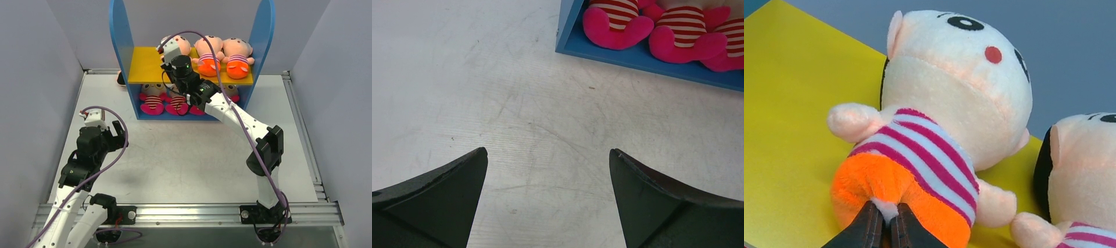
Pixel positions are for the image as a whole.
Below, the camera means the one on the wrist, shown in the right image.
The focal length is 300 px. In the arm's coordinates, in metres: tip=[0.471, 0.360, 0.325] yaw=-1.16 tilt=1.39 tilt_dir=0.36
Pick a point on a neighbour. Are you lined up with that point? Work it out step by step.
Neighbour: pixel (1084, 175)
Spot straight below the gripper: (881, 204)
Gap right in the picture ≈ 0.119 m
Gap up in the picture ≈ 0.022 m
Picture right, in the arm's axes = (cos(yaw), sin(yaw)) = (cos(-1.16), sin(-1.16)) = (0.399, -0.917)
Picture up, in the arm's axes = (-sin(yaw), cos(yaw)) = (0.917, 0.399)
Move = gap right × picture right + gap up × picture up = 0.119 × (0.399, -0.917) + 0.022 × (0.917, 0.399) = (0.068, -0.100) m
Goal = tip + move = (0.471, 0.360) + (0.068, -0.100) = (0.539, 0.260) m
Length of the move = √(0.068² + (-0.100)²) = 0.121 m
Lined up (within 0.02 m)? 0.121 ≥ 0.02, so no
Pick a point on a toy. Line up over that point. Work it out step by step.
Toy: pixel (938, 130)
Spot straight below the gripper: (881, 204)
Gap right in the picture ≈ 0.025 m
Gap up in the picture ≈ 0.035 m
Picture right, in the arm's axes = (cos(yaw), sin(yaw)) = (cos(-1.16), sin(-1.16)) = (0.399, -0.917)
Picture up, in the arm's axes = (-sin(yaw), cos(yaw)) = (0.917, 0.399)
Move = gap right × picture right + gap up × picture up = 0.025 × (0.399, -0.917) + 0.035 × (0.917, 0.399) = (0.042, -0.009) m
Goal = tip + move = (0.471, 0.360) + (0.042, -0.009) = (0.513, 0.351) m
Length of the move = √(0.042² + (-0.009)²) = 0.043 m
Lined up before the move (within 0.02 m)? 0.043 ≥ 0.02, so no
